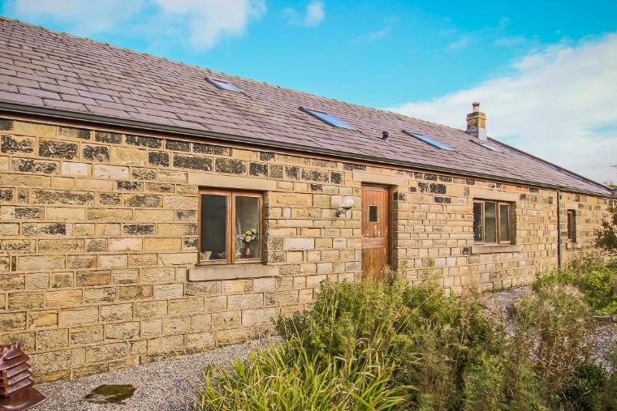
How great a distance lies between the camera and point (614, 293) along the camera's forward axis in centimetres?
840

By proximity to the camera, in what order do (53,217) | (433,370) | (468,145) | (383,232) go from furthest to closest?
(468,145), (383,232), (53,217), (433,370)

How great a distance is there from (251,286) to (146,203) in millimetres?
2049

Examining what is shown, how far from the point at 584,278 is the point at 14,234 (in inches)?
428

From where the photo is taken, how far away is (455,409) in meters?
3.05

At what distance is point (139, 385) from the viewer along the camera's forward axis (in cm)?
440

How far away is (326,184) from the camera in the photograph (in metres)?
7.30

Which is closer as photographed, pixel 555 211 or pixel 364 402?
pixel 364 402

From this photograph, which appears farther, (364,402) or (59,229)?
(59,229)

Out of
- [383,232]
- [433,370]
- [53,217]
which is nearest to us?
[433,370]

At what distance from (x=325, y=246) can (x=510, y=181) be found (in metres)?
6.76

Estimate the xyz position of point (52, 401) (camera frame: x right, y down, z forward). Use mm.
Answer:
(-2716, 2082, 3958)

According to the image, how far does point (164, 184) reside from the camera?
5442mm

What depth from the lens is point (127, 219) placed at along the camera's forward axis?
5126 mm

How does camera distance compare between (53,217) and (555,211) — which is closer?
(53,217)

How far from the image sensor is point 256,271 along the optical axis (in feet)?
20.3

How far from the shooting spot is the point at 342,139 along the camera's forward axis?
8.24m

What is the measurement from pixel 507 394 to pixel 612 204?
16280mm

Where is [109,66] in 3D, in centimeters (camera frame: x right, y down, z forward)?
(-372, -258, 723)

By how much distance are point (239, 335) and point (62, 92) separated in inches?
167

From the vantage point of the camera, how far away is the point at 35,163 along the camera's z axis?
14.9 ft

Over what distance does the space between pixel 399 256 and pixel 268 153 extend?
12.3 ft

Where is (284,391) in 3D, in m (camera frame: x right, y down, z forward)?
(-0.19, 1.41, 2.95)
